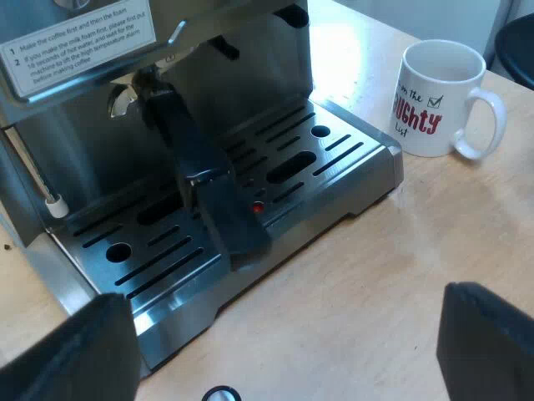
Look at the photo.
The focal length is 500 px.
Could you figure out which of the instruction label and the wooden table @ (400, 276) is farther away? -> the wooden table
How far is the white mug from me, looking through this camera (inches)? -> 19.2 inches
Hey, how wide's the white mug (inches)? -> 4.1 inches
